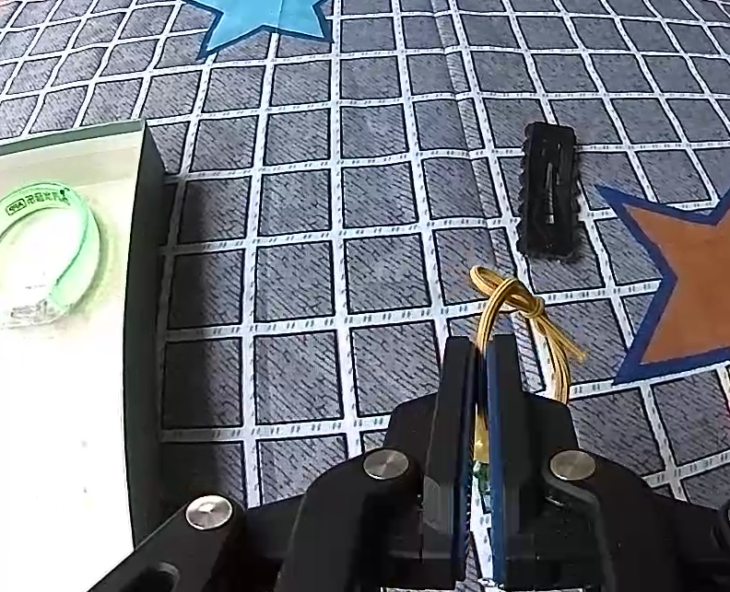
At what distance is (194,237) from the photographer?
255 millimetres

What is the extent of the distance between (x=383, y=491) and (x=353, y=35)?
1.024 ft

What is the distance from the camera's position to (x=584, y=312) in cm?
22.8

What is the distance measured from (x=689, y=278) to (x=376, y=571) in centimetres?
22.4

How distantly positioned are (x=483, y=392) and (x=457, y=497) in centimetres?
3.5

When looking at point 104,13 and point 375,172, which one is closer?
point 375,172

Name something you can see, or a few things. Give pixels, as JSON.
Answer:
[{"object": "gold bangle", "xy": [523, 314]}]

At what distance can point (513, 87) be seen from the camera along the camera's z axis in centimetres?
29.8

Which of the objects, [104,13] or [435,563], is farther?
[104,13]

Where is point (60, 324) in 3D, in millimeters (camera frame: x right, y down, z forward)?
(-137, 17, 230)

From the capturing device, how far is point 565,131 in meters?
0.267

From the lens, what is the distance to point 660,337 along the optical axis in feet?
0.721

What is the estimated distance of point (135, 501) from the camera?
0.174m

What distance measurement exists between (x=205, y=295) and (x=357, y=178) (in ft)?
0.300

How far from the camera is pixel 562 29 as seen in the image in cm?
32.8

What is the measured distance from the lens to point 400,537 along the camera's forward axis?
0.076 meters

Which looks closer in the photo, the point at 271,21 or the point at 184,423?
the point at 184,423

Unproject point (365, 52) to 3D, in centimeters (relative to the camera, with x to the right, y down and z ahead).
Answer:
(-0.3, -14.3, 31.6)
